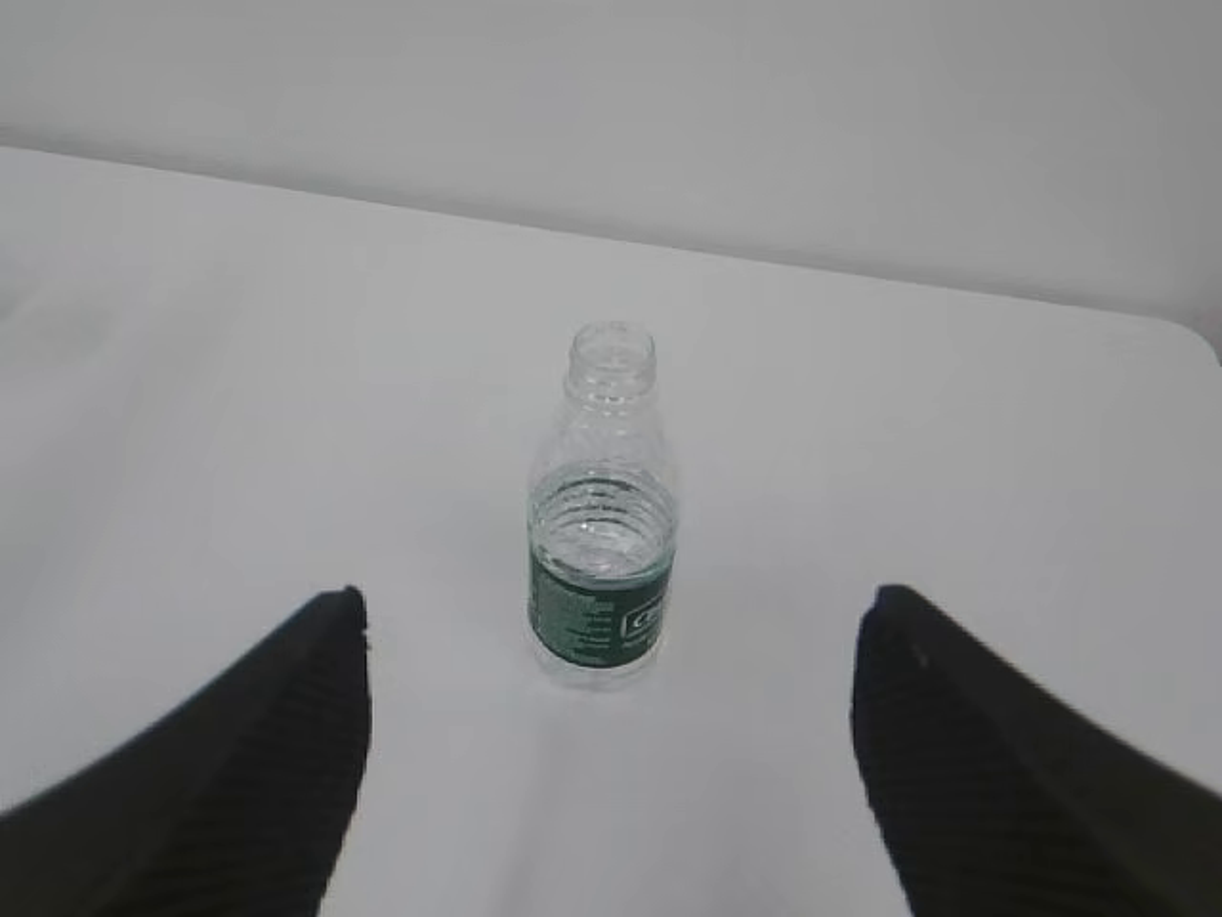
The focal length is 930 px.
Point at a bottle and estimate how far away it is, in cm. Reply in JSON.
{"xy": [604, 478], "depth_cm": 33.8}
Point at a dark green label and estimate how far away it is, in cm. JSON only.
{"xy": [596, 625], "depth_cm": 37.0}
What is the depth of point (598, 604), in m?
0.362
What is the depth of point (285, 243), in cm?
63.8
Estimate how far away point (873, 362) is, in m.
0.587
